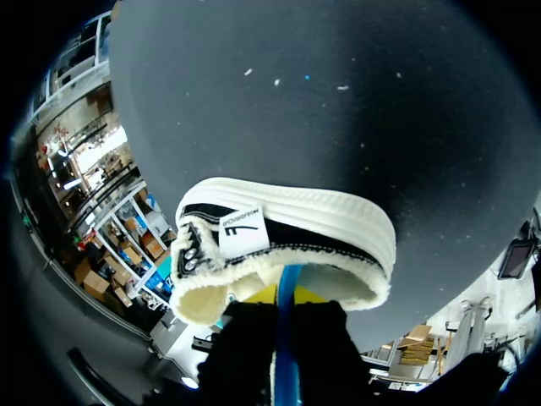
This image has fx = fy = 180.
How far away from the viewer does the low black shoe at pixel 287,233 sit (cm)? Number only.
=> 11.2
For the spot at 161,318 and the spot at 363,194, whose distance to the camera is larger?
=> spot at 161,318
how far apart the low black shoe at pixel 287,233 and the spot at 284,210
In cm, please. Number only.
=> 1.9
